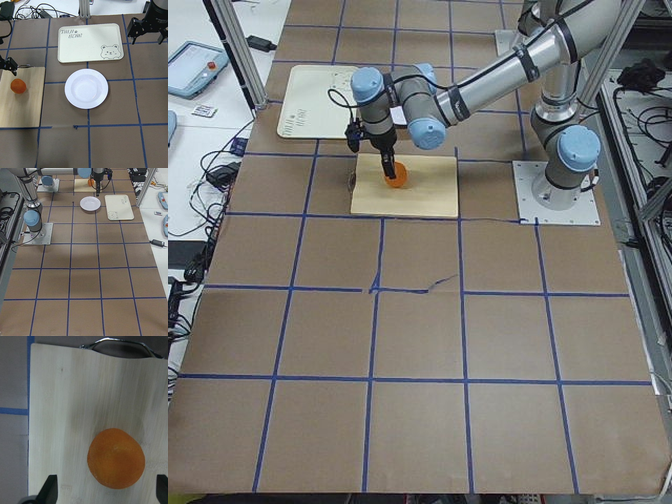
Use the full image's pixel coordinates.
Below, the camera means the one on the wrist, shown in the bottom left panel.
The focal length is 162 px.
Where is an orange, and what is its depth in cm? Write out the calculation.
Pixel: (115, 458)
Edge pixels: (94, 438), (137, 481)
Apparent size = √((137 − 94)² + (481 − 438)²) = 61 px
True size ≈ 7.4 cm
Depth = focal length × true size / apparent size = 162 × 7.4 / 61 = 19.7 cm
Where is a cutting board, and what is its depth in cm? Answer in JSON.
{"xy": [67, 406], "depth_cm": 23.7}
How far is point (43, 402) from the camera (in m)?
0.235
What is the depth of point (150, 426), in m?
0.247
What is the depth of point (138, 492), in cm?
27.9
